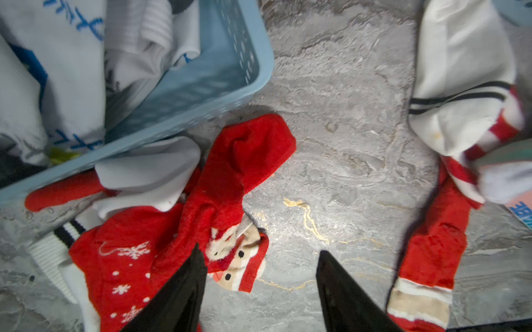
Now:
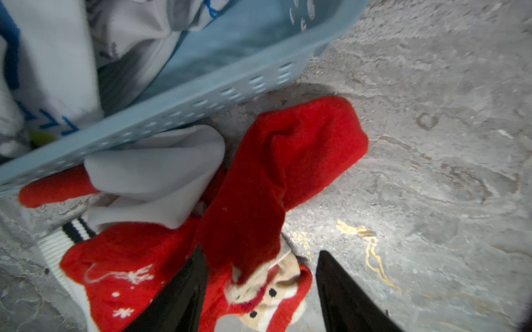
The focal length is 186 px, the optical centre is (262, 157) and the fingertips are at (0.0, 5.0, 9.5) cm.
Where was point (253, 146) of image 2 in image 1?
[221, 149]
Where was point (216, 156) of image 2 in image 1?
[194, 157]
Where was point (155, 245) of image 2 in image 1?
[151, 225]
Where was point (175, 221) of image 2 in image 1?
[167, 204]
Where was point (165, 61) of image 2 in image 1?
[150, 91]
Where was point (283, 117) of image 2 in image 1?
[240, 128]
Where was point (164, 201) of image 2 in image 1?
[158, 190]
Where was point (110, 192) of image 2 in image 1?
[114, 188]
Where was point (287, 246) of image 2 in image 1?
[250, 220]
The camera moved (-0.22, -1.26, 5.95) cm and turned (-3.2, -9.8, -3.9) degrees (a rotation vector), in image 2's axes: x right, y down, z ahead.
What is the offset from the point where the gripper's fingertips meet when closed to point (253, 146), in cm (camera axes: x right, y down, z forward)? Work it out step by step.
Match in image 1: (221, 149)
Lens distortion: small, but non-square pixels can throw off triangulation
Estimated depth ≈ 12.0 cm
Right of the camera = (x - centre x) · depth / focal length = (253 - 262) · 12.0 / 186 = -0.6 cm
Down from the camera = (y - centre y) · depth / focal length = (146 - 157) · 12.0 / 186 = -0.7 cm
Offset = (right, down, depth) - fingertips = (-0.6, -0.7, 12.0) - (0.0, 5.0, 9.5) = (-0.6, -5.7, 2.5) cm
Between the fingers? no
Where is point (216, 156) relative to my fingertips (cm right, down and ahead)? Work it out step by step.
Match in image 1: (194, 157)
Lens distortion: small
Corrected for the turn = (194, 157) rotated by (3.2, 9.8, 3.9) degrees = (229, 143)
Shift in x = 229 - 216 = 13 px
Pixels from centre = 229 - 262 = -33 px
Depth = (focal length · move right - pixels from centre · move ahead) / shift = (186 · (-0.22) - (-33) · 5.95) / 13 = (-40.92 - (-196.35)) / 13 = 155.43 / 13 = 12.0 cm
Right of the camera = (x - centre x) · depth / focal length = (216 - 262) · 12.0 / 186 = -3.0 cm
Down from the camera = (y - centre y) · depth / focal length = (156 - 157) · 12.0 / 186 = -0.1 cm
Offset = (right, down, depth) - fingertips = (-3.0, -0.1, 12.0) - (0.0, 5.0, 9.5) = (-3.0, -5.1, 2.5) cm
Between the fingers? no
